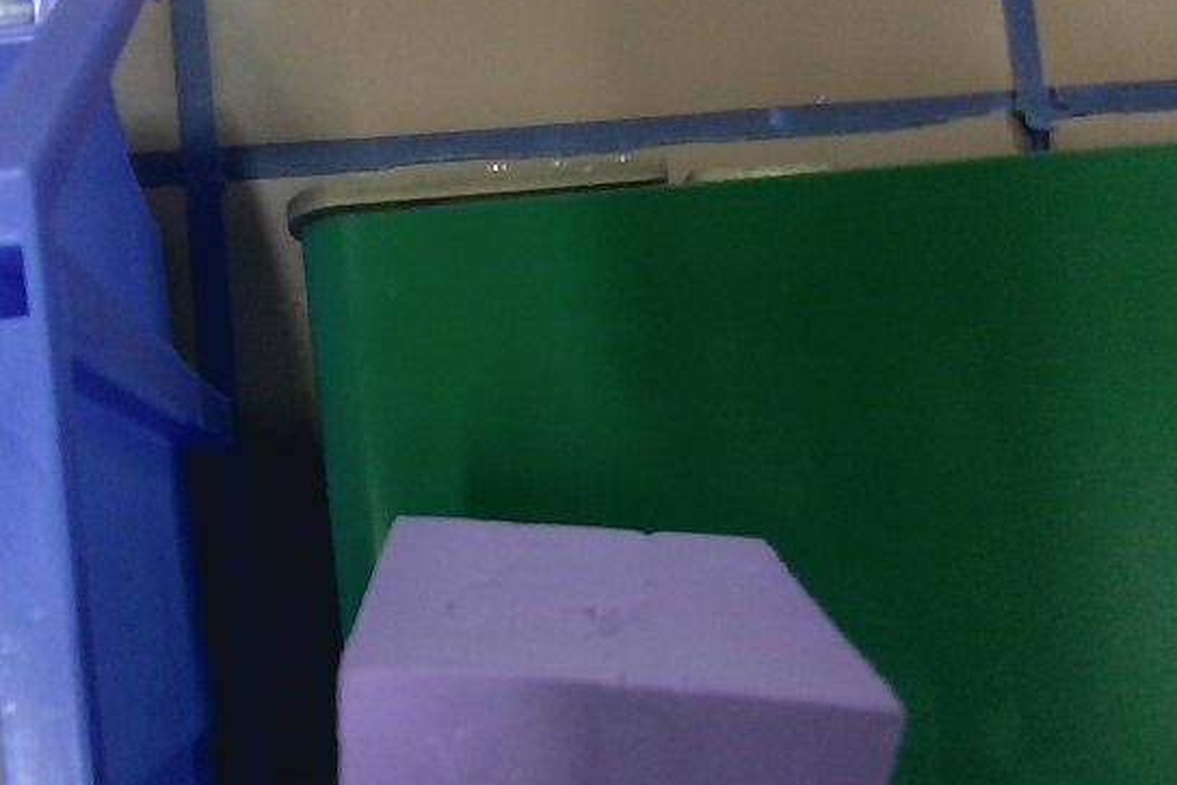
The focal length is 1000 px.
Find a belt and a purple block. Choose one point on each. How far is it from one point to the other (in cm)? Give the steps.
Belt: at (764, 405), depth ≈ 21.1 cm
Purple block: at (604, 773), depth ≈ 10.6 cm
Gap in the image plane ≈ 6.6 cm
Depth gap = 21.1 - 10.6 = 10.5 cm
Distance = √(gap in the image plane² + depth gap²) = √(6.6² + 10.5²) = 12.4 cm
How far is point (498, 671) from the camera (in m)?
0.10
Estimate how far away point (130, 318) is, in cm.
18.0
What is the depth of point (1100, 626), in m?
0.21
